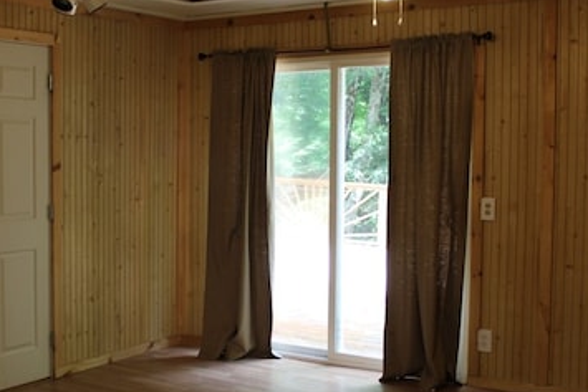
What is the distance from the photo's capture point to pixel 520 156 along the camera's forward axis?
16.6 ft

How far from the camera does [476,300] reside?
5201 millimetres

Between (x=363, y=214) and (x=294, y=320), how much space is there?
0.97 meters

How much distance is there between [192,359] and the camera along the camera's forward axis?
5821 millimetres

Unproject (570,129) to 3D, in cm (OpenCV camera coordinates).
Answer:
(160, -38, 493)

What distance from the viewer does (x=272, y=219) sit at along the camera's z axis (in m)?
5.82

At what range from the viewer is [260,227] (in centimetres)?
581

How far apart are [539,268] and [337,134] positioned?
157 cm

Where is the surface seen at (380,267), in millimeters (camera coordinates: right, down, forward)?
(569, 473, 5569)

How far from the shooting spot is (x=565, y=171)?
494 cm

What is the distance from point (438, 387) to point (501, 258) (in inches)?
34.4

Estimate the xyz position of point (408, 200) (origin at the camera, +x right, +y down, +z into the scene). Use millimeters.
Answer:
(712, 32, 5266)

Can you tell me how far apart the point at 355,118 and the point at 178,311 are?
6.63ft

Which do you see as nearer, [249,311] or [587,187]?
[587,187]

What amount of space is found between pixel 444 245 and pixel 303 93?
4.88 feet

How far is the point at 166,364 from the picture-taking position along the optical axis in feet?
18.6

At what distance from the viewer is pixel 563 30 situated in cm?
493

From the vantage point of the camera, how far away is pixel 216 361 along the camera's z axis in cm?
578

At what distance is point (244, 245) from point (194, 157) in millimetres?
841
